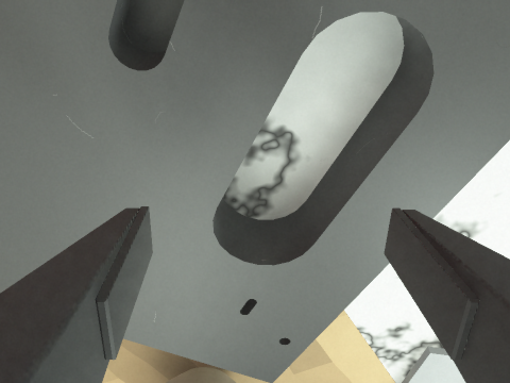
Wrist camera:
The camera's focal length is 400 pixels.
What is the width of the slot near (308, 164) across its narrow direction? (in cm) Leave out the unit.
3.7
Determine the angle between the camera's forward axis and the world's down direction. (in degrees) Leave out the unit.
35
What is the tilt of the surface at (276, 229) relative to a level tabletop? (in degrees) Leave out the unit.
90
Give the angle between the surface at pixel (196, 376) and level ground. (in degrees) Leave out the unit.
47
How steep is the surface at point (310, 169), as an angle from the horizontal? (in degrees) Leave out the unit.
0
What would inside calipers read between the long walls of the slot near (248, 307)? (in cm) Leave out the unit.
0.4
